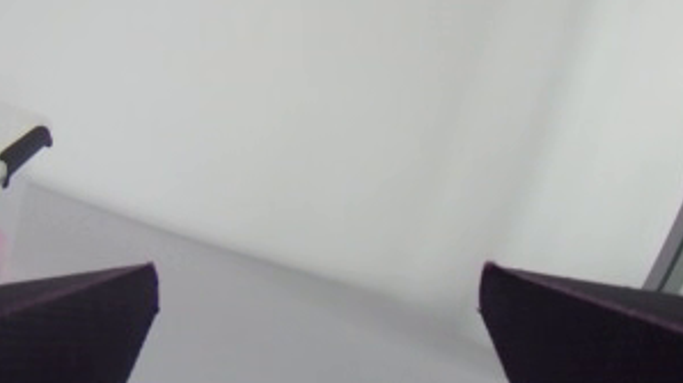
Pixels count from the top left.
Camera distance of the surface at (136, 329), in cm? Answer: It's roughly 9.1cm from the lens.
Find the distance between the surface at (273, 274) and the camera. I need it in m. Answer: The surface at (273, 274) sits about 0.741m away.
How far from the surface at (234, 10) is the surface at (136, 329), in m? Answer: Looks like 0.643m.
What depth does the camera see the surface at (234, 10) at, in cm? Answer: Roughly 66.5cm from the viewpoint.
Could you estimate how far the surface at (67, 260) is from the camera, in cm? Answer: It's roughly 56.3cm from the lens.
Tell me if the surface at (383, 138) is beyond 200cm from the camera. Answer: no
